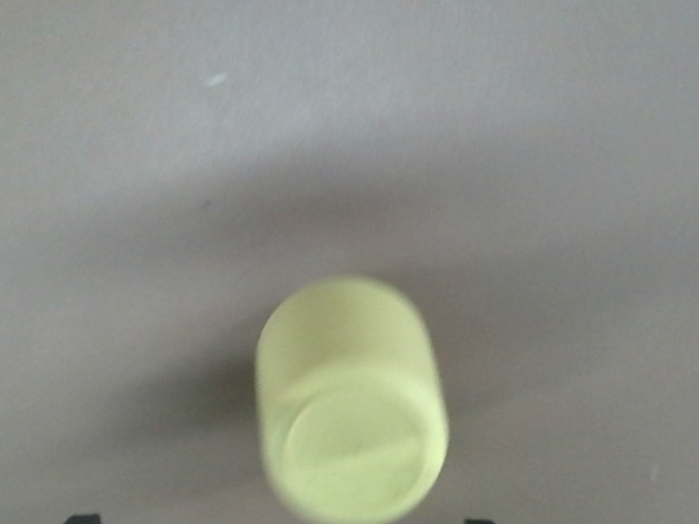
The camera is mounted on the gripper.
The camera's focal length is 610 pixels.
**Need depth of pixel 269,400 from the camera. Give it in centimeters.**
19.2

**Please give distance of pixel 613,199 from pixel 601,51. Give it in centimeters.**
5.9

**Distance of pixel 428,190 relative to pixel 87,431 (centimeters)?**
18.3

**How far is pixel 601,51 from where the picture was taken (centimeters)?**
25.3

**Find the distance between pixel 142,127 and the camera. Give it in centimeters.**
24.6

